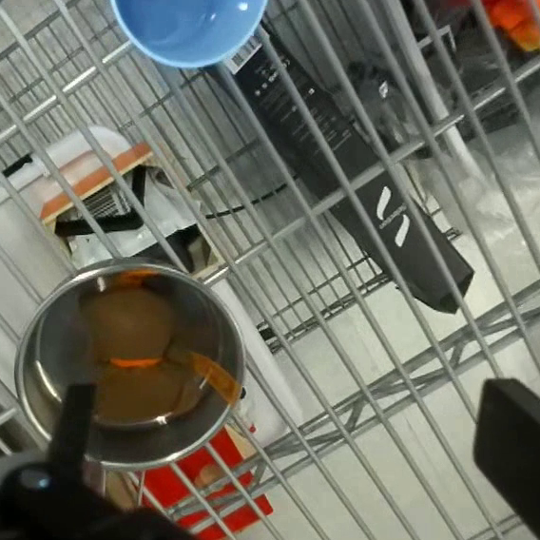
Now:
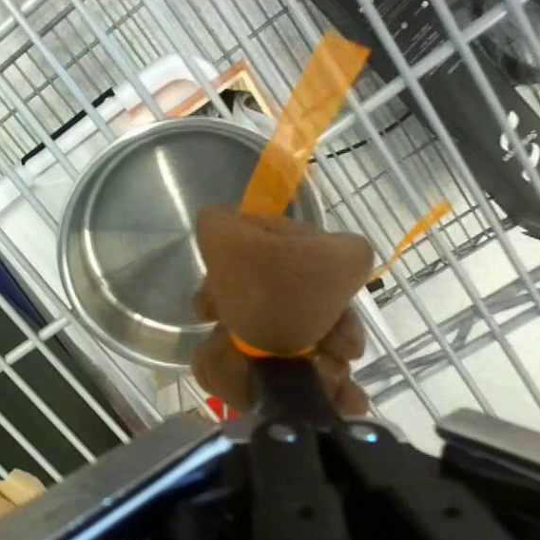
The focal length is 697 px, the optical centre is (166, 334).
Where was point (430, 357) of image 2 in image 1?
[328, 436]
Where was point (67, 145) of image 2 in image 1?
out of view
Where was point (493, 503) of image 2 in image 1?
on the gripper
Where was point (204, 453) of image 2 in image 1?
moved
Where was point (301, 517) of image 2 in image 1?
on the gripper
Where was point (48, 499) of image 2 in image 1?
on the gripper
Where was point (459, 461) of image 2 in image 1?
on the gripper
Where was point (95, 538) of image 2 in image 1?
on the gripper
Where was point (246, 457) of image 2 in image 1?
on the gripper
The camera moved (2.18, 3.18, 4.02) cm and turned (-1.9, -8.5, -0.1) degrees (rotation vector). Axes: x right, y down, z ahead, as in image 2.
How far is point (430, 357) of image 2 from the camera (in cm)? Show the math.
In image 1: (328, 436)
Lens distortion: small
Without the rotation = (328, 436) rotated by (1.9, 8.5, 0.1) degrees = (441, 417)
Shift in y = 417 − 357 = 60 px
Pixels from centre = 417 − 334 = 83 px
Depth = (focal length × move down − pixels from centre × move ahead) / shift = (697 × 3.18 − 83 × 4.02) / 60 = (2216.46 − 333.66) / 60 = 1882.8 / 60 = 31.4 cm
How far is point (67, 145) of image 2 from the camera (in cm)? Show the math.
In image 1: out of view, so can't triangulate
Estimated depth ≈ 66.7 cm
